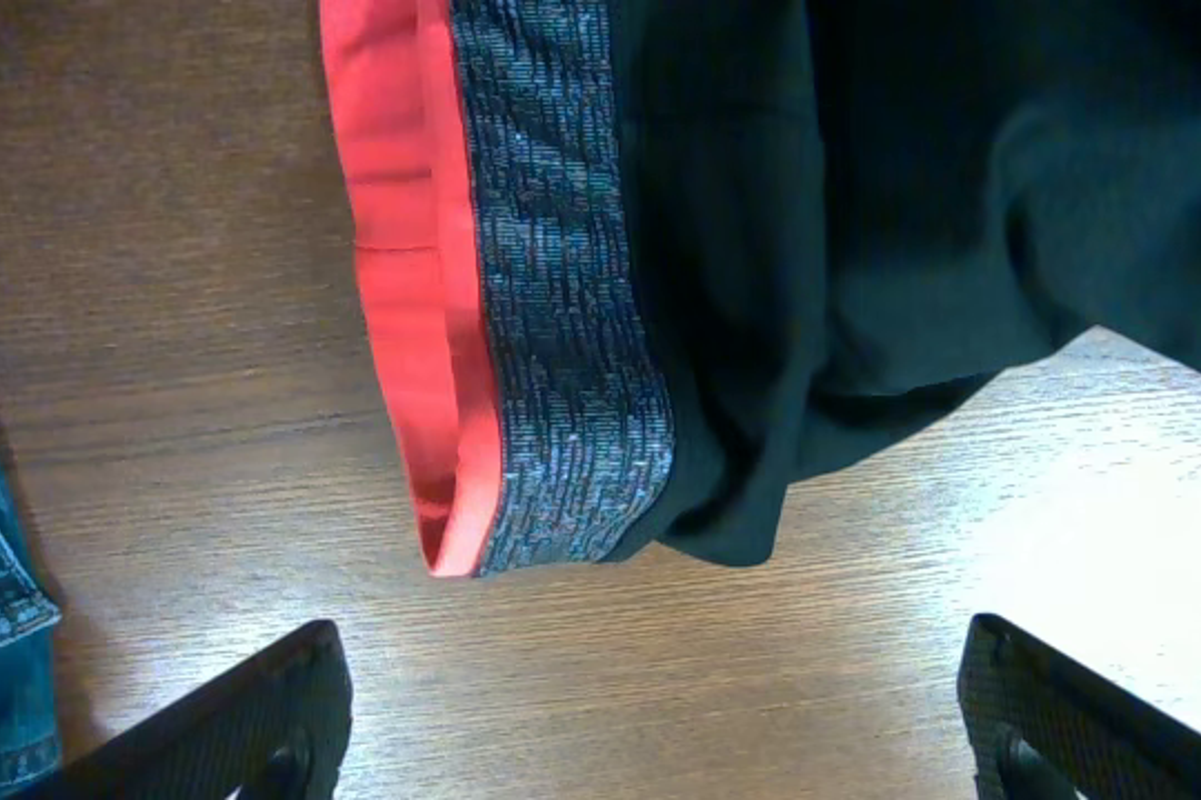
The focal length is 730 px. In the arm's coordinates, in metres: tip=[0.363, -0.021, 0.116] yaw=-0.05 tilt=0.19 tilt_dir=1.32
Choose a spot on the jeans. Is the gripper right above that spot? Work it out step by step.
Jeans: pixel (3, 743)
Where the gripper would land: (644, 467)
Offset right in the picture ≈ -0.199 m
Offset up in the picture ≈ -0.105 m
Picture right, in the arm's axes = (cos(yaw), sin(yaw)) = (cos(-0.05), sin(-0.05)) = (0.999, -0.050)
Picture up, in the arm's axes = (-sin(yaw), cos(yaw)) = (0.050, 0.999)
Move = offset right × picture right + offset up × picture up = -0.199 × (0.999, -0.050) + (-0.105) × (0.050, 0.999) = (-0.204, -0.095) m
Goal = tip + move = (0.363, -0.021) + (-0.204, -0.095) = (0.159, -0.116) m
Distance to move = √((-0.204)² + (-0.095)²) = 0.225 m
Lined up (within 0.02 m)? 0.225 ≥ 0.02, so no
